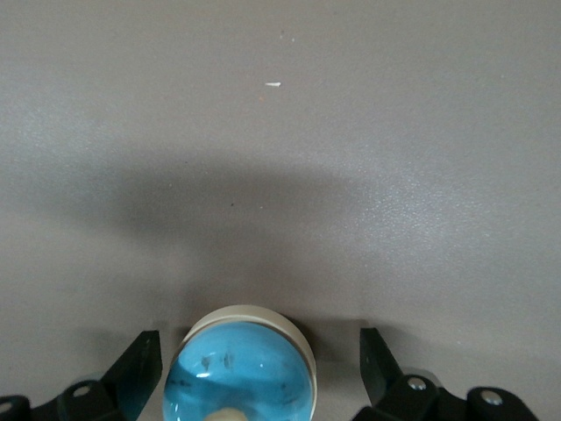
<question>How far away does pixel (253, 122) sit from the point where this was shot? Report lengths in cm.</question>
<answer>Approximately 14.8cm.</answer>
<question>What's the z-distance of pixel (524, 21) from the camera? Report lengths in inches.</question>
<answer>Approximately 5.6in.</answer>
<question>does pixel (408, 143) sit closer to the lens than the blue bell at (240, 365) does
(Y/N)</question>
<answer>N.</answer>
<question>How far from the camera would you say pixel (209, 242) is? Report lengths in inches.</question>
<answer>Approximately 5.9in.</answer>
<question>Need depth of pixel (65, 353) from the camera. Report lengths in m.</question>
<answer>Approximately 0.155m.</answer>
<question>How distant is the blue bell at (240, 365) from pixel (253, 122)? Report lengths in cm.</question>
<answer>Approximately 9.8cm.</answer>
